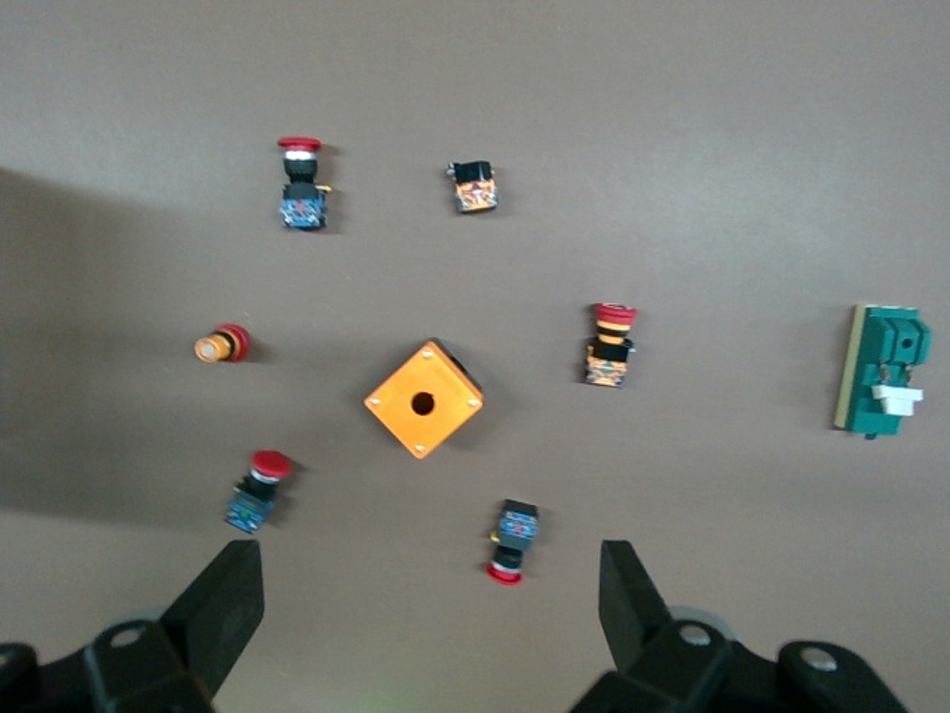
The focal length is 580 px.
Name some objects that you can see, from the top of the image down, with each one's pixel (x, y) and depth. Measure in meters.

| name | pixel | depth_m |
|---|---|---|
| small toy figure | [475, 186] | 0.504 |
| small toy figure | [303, 207] | 0.511 |
| small toy figure | [230, 342] | 0.540 |
| green plastic toy part | [886, 346] | 0.506 |
| small toy figure | [607, 354] | 0.530 |
| small toy figure | [253, 501] | 0.565 |
| small toy figure | [517, 528] | 0.564 |

